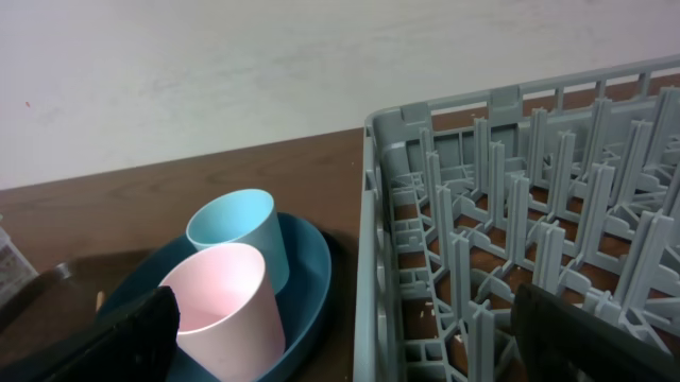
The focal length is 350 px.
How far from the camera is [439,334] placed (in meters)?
0.237

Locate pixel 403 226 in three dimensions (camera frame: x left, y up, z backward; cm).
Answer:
(-6.6, -3.7, -34.3)

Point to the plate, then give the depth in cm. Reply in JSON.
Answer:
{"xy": [313, 281], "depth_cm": 30.5}

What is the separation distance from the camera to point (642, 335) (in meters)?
0.207

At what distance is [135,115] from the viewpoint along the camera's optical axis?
0.640m

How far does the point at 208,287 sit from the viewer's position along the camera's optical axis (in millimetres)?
253

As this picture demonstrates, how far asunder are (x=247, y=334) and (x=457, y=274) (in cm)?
13.8

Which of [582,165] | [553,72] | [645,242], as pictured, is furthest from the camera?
[553,72]

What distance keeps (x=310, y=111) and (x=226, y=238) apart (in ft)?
1.121

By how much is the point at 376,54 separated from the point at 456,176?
255mm

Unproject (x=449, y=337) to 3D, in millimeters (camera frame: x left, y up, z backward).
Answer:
(-78, -102, -235)

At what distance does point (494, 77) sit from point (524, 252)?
363 millimetres

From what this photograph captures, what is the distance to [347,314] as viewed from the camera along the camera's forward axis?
0.933ft

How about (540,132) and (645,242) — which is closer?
(645,242)

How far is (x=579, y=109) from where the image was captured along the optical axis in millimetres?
364

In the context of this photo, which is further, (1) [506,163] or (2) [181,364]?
(1) [506,163]

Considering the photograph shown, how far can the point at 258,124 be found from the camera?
24.63 inches

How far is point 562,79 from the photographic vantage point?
348 millimetres
